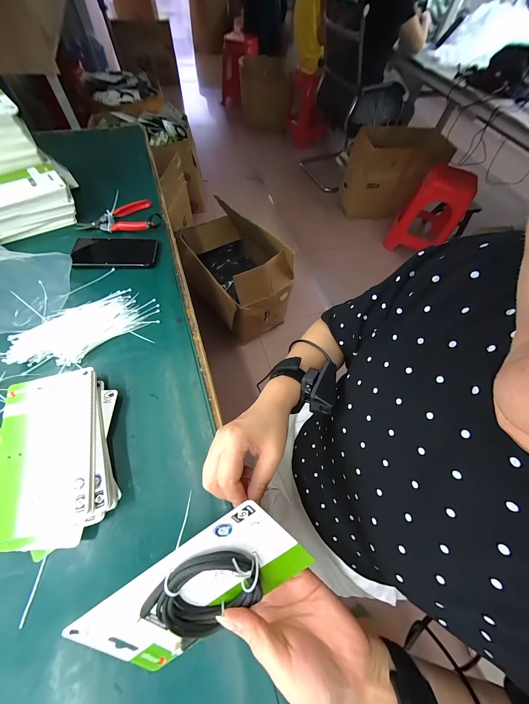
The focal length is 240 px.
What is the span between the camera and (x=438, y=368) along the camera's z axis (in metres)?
0.205

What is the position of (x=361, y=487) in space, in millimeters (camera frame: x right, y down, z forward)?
(104, 145, 259)

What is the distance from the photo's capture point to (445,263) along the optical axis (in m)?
0.222

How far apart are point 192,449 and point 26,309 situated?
1.244 feet

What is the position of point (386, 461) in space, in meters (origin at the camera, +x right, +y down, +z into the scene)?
(0.118, 0.107, 0.234)

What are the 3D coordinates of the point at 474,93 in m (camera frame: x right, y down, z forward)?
(1.128, -1.388, 1.294)

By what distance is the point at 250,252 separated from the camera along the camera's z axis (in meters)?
1.309

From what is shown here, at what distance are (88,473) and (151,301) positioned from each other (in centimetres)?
28.0

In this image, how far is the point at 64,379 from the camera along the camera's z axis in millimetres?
334

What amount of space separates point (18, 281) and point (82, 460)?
1.219 ft

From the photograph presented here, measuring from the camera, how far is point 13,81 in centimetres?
134.5

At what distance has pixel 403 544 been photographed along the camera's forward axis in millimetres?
214

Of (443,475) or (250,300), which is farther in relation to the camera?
(250,300)

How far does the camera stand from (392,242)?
168.0cm

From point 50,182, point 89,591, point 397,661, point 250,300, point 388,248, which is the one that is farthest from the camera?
point 388,248

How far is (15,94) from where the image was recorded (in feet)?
4.645

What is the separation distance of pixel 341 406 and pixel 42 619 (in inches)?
15.38

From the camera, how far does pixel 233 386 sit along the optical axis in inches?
49.57

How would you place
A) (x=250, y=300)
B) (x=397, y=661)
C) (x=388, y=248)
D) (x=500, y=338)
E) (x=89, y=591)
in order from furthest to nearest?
(x=388, y=248) > (x=250, y=300) > (x=89, y=591) > (x=397, y=661) > (x=500, y=338)

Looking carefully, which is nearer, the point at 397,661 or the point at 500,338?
the point at 500,338

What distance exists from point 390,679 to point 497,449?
19.8 cm

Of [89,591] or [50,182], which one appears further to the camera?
[50,182]

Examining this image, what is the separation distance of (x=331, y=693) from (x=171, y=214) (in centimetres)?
162.3
